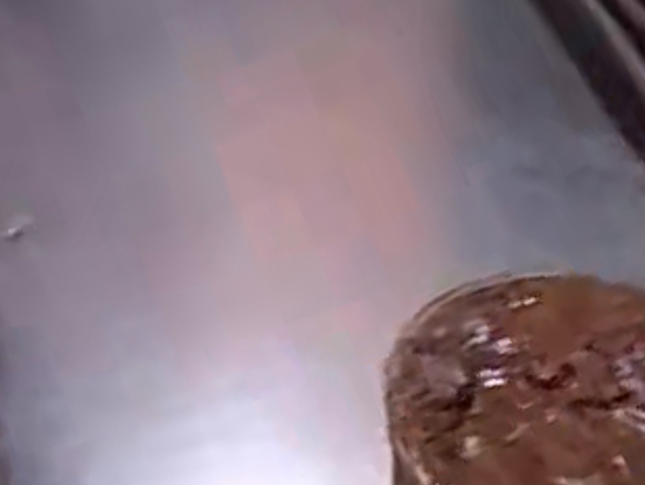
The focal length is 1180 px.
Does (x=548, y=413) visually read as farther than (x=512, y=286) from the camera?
No

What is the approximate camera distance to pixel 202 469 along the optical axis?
0.625m

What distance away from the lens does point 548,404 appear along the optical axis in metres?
0.583

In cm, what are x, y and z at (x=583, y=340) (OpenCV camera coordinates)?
(13.4, 5.0, 60.9)

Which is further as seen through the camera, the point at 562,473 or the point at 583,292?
the point at 583,292

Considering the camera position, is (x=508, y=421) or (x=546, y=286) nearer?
(x=508, y=421)

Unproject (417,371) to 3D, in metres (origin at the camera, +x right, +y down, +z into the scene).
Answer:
(0.047, 0.065, 0.593)

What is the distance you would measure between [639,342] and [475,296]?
0.090m

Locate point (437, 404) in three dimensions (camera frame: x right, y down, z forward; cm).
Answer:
(5.7, 8.1, 58.6)

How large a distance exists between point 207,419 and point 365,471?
9.1 cm

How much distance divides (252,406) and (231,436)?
2.0cm

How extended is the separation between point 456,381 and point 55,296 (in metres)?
0.319

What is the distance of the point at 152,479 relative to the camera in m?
0.623

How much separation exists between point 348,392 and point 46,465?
6.61 inches

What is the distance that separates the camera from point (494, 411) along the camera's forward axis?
0.585m

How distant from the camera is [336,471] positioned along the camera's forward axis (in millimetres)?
615

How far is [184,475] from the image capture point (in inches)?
24.52

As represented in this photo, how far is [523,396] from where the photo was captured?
23.09 inches

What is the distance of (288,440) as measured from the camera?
62.7cm

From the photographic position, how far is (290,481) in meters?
0.613

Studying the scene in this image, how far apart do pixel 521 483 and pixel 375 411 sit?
0.104 m
